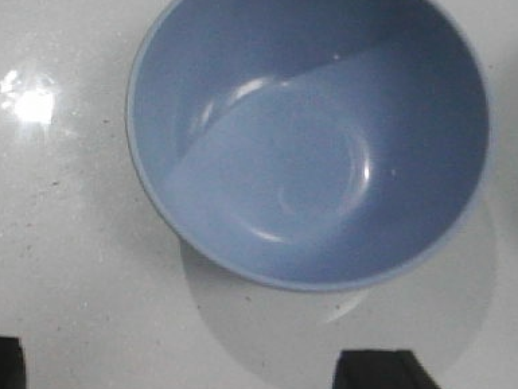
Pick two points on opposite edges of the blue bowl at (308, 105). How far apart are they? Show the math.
Actual size ≈ 13.1 cm
Edges: (128, 121), (487, 121)
Size in pixels = 487 − 128 = 359 px
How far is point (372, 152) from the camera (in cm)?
29.2
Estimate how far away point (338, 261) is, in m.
0.260
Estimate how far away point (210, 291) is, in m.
0.283
